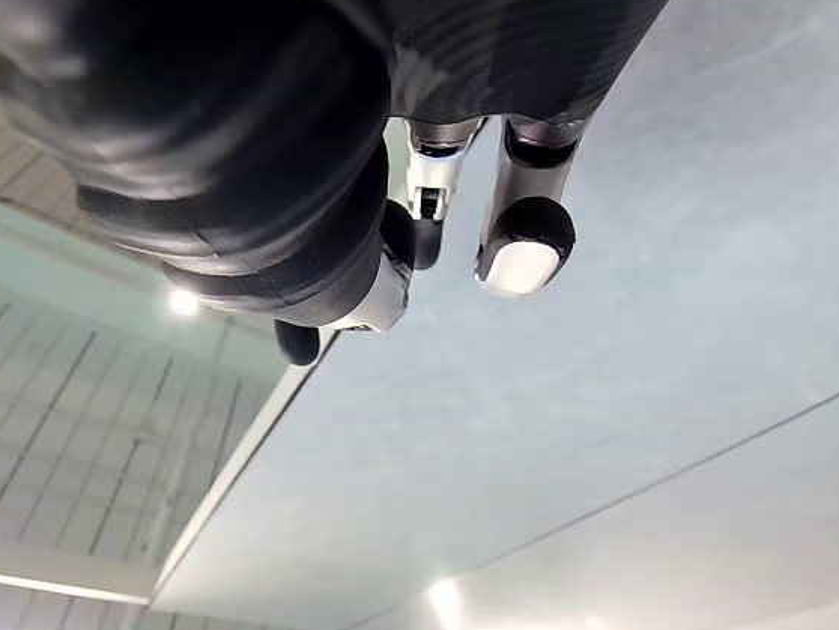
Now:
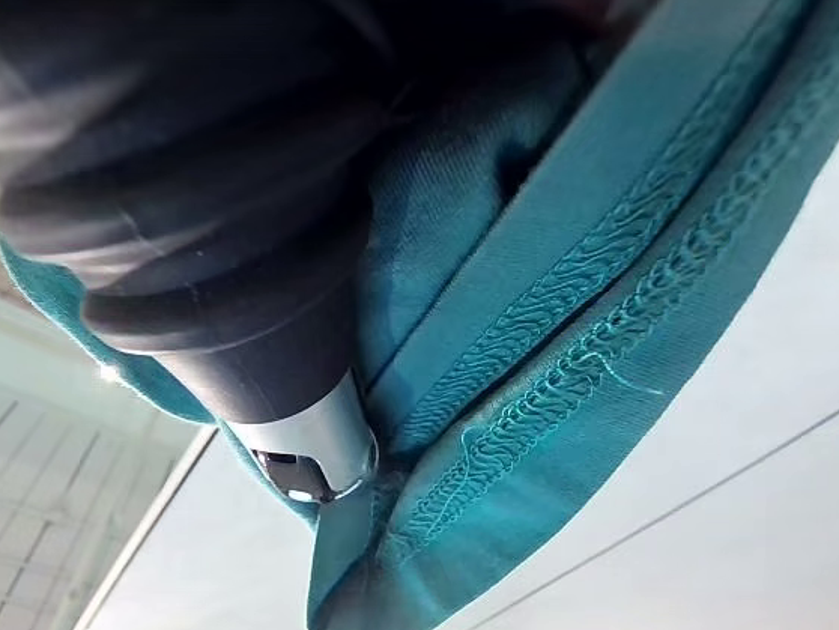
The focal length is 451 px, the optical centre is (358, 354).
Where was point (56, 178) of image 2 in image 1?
moved
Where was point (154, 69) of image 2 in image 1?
moved
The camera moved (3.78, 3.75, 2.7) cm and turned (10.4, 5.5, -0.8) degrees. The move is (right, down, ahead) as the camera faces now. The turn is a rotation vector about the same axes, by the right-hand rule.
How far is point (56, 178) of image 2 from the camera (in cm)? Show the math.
Match in image 1: it moved, so can't triangulate
Estimated depth ≈ 9.2 cm
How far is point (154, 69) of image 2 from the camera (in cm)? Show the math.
Match in image 1: it moved, so can't triangulate
Estimated depth ≈ 8.6 cm
